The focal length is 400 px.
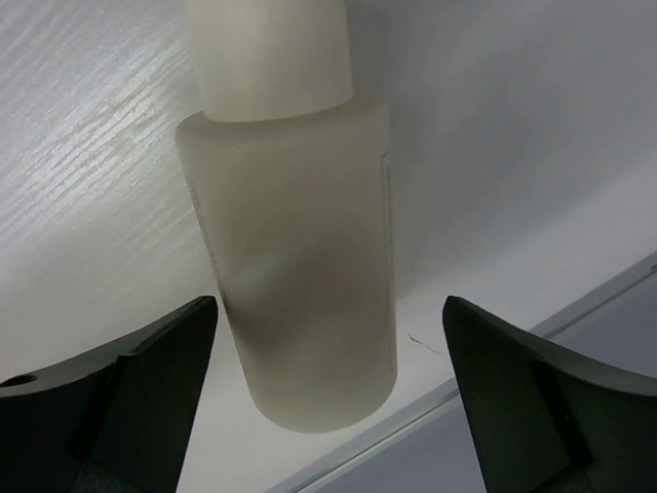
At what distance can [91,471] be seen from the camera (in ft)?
0.24

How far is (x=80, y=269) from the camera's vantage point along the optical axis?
18.1 centimetres

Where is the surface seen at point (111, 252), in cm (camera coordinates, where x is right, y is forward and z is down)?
(-10.0, 18.0, 0.1)

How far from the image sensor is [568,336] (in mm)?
285

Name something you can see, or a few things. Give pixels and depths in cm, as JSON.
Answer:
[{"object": "cream bottle", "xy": [298, 277], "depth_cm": 12.4}]

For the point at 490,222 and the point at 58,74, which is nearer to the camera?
the point at 58,74

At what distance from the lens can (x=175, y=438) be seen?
0.11 meters

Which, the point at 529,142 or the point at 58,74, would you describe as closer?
the point at 58,74

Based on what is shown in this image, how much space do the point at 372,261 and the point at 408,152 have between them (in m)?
0.07

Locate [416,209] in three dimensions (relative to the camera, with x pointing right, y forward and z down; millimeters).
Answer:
(41, 196, -20)

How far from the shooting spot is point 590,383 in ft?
0.22

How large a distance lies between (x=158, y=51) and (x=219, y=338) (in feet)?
0.45

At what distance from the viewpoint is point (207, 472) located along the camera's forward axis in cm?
26.6

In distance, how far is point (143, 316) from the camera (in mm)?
199

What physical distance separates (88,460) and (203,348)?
2.47 inches

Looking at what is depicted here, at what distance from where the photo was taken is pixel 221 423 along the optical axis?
245mm

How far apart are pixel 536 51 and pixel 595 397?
0.16 metres

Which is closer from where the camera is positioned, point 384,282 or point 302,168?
point 302,168
